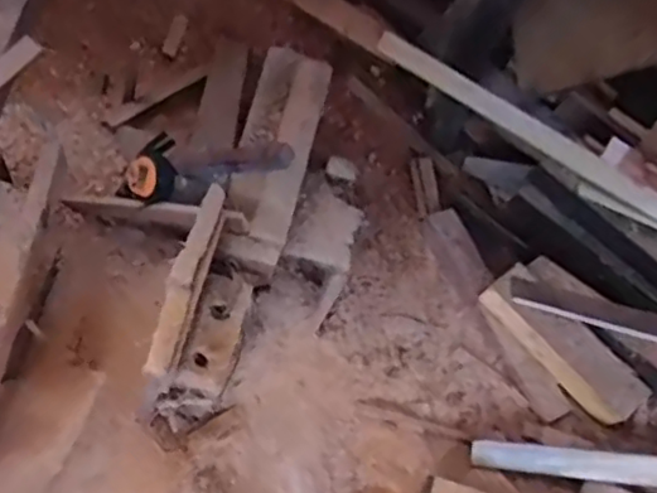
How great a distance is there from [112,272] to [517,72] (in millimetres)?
903

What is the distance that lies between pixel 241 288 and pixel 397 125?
634 mm

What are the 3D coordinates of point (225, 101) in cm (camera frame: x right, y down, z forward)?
(-19.8, -26.9, 139.2)

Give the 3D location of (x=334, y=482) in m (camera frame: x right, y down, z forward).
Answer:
(0.011, 0.415, 1.269)

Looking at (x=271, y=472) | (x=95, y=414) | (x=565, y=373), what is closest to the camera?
(x=95, y=414)

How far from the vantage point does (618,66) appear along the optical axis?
1453mm

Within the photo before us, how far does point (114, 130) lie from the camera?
123.1 centimetres

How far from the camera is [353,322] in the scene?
4.559ft

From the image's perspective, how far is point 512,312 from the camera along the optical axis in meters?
1.372

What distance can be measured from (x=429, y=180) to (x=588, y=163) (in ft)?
1.052

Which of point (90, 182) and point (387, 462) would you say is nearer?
point (90, 182)

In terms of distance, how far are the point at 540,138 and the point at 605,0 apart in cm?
26.9

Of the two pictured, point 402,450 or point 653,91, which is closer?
point 402,450

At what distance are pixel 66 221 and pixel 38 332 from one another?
0.195m

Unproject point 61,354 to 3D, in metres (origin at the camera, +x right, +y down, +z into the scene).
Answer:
(-0.406, 0.164, 1.053)

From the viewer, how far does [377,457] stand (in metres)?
1.289

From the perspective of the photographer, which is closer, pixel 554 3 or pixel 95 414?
pixel 95 414

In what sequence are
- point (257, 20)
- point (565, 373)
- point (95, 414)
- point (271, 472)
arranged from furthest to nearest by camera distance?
point (257, 20)
point (565, 373)
point (271, 472)
point (95, 414)

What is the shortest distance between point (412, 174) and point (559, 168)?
0.301 meters

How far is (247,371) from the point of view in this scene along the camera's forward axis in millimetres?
1287

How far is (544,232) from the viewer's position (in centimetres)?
142.5

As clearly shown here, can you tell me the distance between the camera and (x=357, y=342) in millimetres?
1380

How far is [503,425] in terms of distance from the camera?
1343mm
